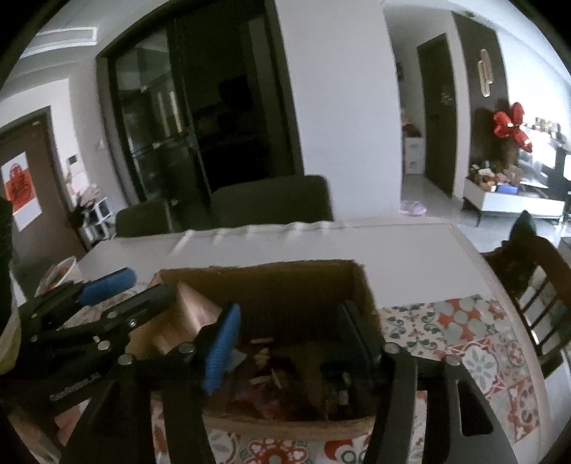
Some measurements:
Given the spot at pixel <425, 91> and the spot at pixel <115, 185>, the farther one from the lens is the spot at pixel <425, 91>.
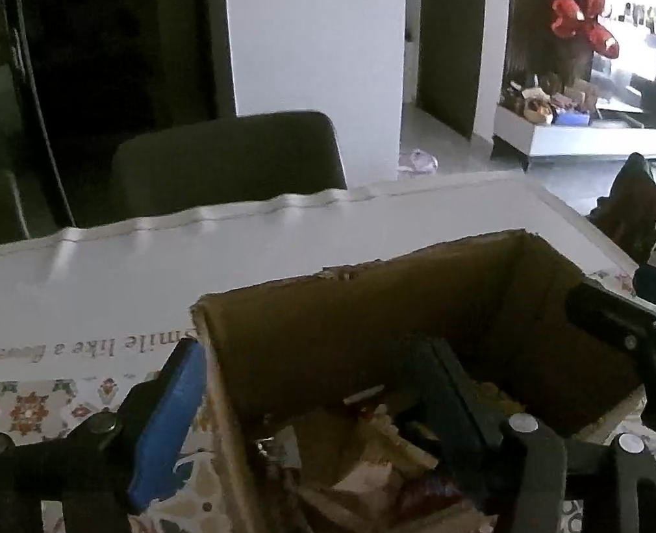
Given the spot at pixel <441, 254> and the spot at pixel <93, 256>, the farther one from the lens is the spot at pixel <93, 256>.
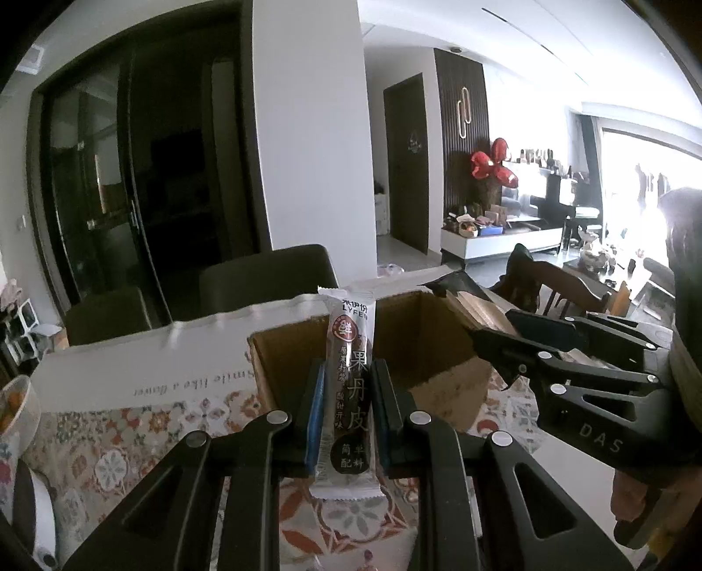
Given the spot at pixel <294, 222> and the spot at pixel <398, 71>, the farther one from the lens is the spot at pixel <398, 71>.
